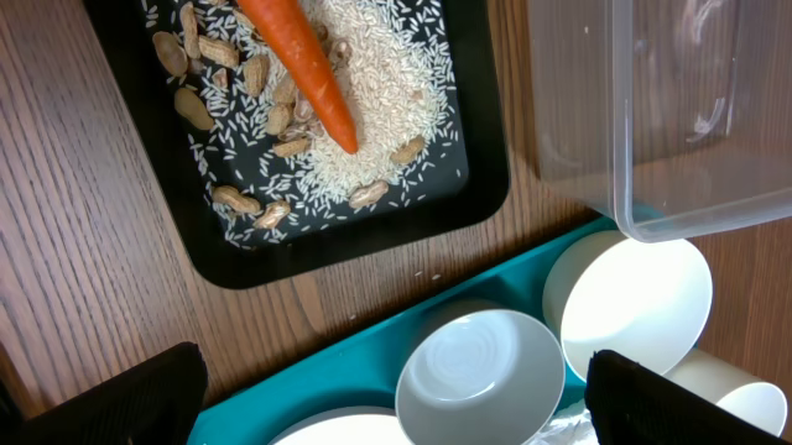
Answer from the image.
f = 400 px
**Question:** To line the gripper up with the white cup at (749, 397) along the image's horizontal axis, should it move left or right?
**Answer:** right

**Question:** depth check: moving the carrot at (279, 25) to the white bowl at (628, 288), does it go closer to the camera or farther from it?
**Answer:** farther

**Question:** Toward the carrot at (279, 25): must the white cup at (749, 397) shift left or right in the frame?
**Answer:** left

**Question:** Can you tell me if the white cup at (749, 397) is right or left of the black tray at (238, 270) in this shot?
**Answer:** right

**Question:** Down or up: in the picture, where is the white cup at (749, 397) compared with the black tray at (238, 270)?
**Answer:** down

